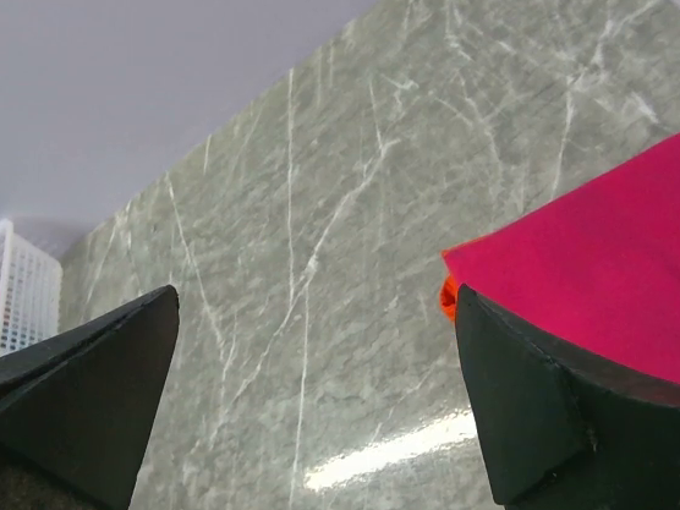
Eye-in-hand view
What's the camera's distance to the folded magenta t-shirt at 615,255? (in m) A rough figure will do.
0.27 meters

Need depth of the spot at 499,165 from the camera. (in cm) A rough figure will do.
40 centimeters

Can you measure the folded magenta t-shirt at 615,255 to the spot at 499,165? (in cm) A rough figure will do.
15 centimeters

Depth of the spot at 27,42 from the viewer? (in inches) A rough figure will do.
20 inches

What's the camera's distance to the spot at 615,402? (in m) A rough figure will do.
0.07 meters

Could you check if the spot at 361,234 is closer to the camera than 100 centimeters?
yes

